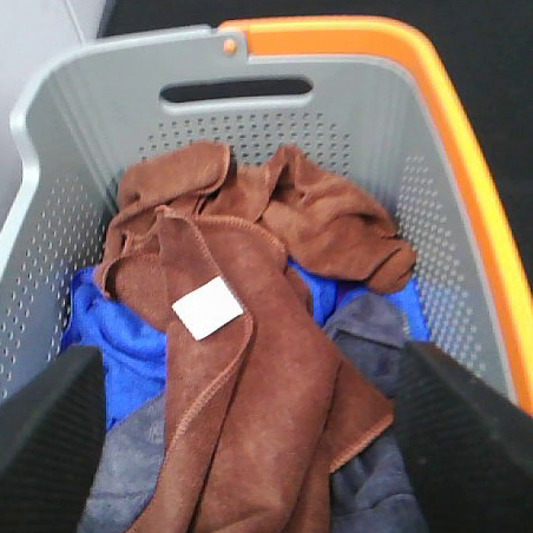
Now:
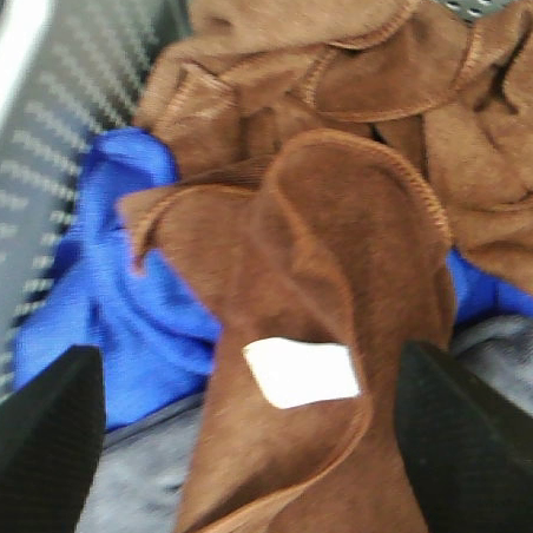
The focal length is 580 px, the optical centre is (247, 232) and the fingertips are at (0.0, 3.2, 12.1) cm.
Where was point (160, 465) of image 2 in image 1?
[149, 421]
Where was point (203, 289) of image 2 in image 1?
[152, 317]
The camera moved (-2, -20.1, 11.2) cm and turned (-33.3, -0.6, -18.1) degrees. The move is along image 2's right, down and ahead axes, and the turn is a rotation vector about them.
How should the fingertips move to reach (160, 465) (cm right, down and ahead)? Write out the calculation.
Same point in image 1: (149, 421)
Lens distortion: small
Without the rotation = (149, 421) rotated by (33.3, 0.6, 18.1) degrees = (156, 40)
Parallax in y = 40 - 465 = -425 px
Pixels from centre = 40 - 232 = -192 px
Depth = (focal length * move down - pixels from centre * move ahead) / parallax = (580 * (-20.1) - (-192) * 11.2) / (-425) = (-11658 - (-2150.4)) / (-425) = -9507.6 / (-425) = 22.4 cm
Right of the camera = (x - centre x) * depth / focal length = (160 - 247) * 22.4 / 580 = -3.4 cm
Down from the camera = (y - centre y) * depth / focal length = (465 - 232) * 22.4 / 580 = 9.0 cm
Offset = (right, down, depth) - fingertips = (-3.4, 9.0, 22.4) - (0.0, 3.2, 12.1) = (-3.4, 5.8, 10.3) cm
If I closed now, would that point be between the fingertips? no
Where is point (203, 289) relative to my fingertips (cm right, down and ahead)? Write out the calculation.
Same point in image 1: (152, 317)
Lens distortion: small
Without the rotation = (152, 317) rotated by (33.3, 0.6, 18.1) degrees = (183, -70)
Parallax in y = -70 - 289 = -359 px
Pixels from centre = -70 - 232 = -302 px
Depth = (focal length * move down - pixels from centre * move ahead) / parallax = (580 * (-20.1) - (-302) * 11.2) / (-359) = (-11658 - (-3382.4)) / (-359) = -8275.6 / (-359) = 23.1 cm
Right of the camera = (x - centre x) * depth / focal length = (203 - 247) * 23.1 / 580 = -1.8 cm
Down from the camera = (y - centre y) * depth / focal length = (289 - 232) * 23.1 / 580 = 2.3 cm
Offset = (right, down, depth) - fingertips = (-1.8, 2.3, 23.1) - (0.0, 3.2, 12.1) = (-1.8, -0.9, 11.0) cm
If I closed now, would that point be between the fingertips? no
